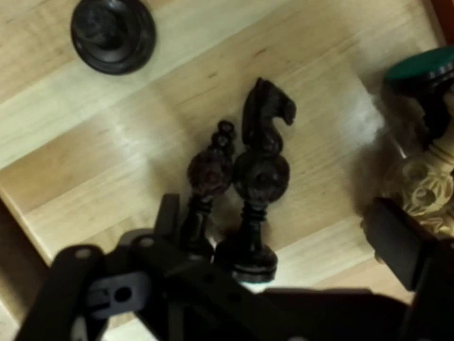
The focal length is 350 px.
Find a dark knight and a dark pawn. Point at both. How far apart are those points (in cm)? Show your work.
Dark knight: at (261, 175), depth ≈ 15.1 cm
Dark pawn: at (112, 37), depth ≈ 13.9 cm
Difference in the image plane ≈ 8.3 cm
Depth difference = 15.1 − 13.9 = 1.2 cm
Total distance = √(difference in the image plane² + depth difference²) = √(8.3² + 1.2²) = 8.4 cm
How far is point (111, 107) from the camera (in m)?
0.169
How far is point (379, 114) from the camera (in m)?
0.166
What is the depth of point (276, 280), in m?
0.188
